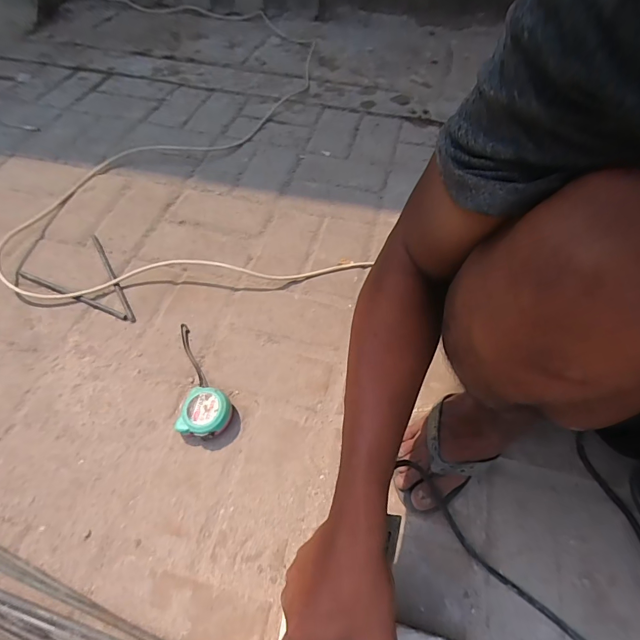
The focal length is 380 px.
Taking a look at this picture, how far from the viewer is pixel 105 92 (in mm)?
1142

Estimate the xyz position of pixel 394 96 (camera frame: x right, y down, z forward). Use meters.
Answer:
(0.214, -0.642, 1.089)

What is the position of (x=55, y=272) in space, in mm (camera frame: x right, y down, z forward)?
(-487, -87, 696)

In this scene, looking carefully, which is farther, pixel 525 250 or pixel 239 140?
pixel 239 140

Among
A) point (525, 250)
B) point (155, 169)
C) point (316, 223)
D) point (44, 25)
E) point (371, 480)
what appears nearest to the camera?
point (525, 250)

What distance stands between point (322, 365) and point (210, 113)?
2.760ft

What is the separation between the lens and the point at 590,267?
14.7cm

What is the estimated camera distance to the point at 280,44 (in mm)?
1335

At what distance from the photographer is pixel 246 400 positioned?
21.82 inches

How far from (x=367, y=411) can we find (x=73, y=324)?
0.555m

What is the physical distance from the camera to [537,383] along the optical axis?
17.8 cm

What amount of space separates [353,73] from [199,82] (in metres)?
0.479

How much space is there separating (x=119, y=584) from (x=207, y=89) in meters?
1.210

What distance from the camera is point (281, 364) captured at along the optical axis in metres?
0.590

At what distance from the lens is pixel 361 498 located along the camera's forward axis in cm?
29.0

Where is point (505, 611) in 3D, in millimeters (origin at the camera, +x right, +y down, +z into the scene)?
(207, 326, 422)

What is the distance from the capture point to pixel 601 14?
13.2 cm

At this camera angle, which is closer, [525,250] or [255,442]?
[525,250]

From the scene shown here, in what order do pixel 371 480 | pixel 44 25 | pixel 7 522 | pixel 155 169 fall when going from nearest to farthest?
pixel 371 480
pixel 7 522
pixel 155 169
pixel 44 25

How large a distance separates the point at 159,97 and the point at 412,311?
1188 millimetres

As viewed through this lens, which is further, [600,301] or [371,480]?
[371,480]

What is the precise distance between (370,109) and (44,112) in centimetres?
89.4

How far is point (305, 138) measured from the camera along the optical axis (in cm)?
95.1
